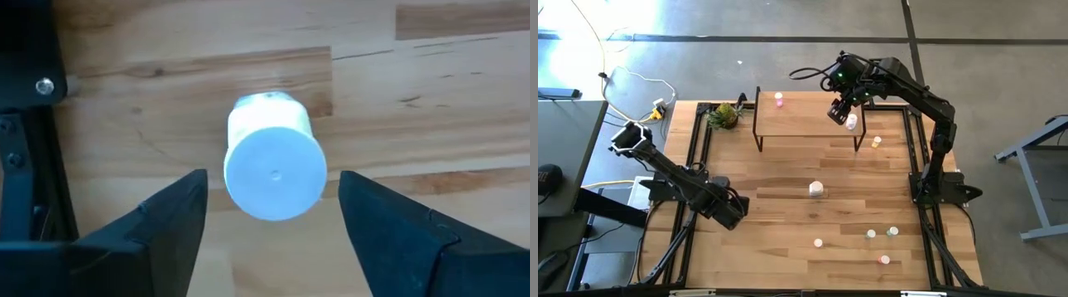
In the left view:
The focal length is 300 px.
(1) How far does the arm still need to advance before the fingertips are even with the white bottle @ 274,162? (Unit: cm)
Solution: approximately 1.1 cm
(2) how much do we translate the arm in the plane at right angles to the fingers to target the white bottle @ 274,162
(Unit: cm)
Solution: 0.2 cm to the left, 0.4 cm up
